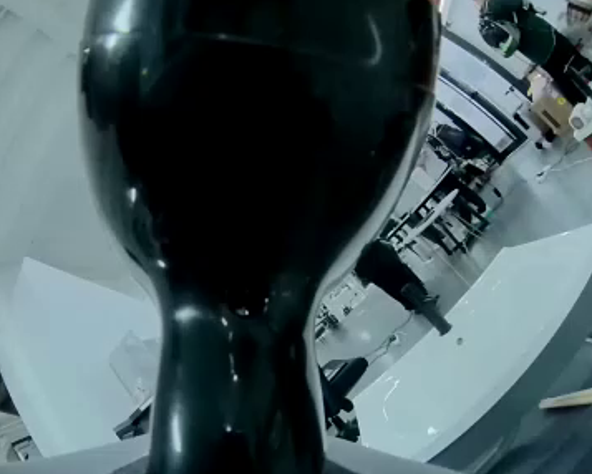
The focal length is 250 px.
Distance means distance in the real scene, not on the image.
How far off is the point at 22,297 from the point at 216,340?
1.941m

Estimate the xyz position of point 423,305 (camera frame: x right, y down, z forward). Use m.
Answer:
(0.360, 0.174, 0.670)

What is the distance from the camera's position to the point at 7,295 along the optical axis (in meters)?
0.884

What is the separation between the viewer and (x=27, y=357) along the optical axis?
75.8 cm

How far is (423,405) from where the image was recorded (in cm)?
48.6

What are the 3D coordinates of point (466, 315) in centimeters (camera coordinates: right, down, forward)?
(48.4, 19.0, 64.1)

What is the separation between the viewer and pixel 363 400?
0.650m

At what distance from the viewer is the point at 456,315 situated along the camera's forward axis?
0.673 meters

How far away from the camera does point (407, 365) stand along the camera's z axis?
2.169 feet

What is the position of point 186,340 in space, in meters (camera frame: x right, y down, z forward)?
(-0.028, 0.027, 0.057)

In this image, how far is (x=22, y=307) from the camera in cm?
93.3

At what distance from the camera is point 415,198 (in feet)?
9.352

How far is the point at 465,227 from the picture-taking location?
2849mm

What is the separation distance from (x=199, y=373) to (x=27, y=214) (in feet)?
6.322

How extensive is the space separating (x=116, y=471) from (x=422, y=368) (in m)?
0.746
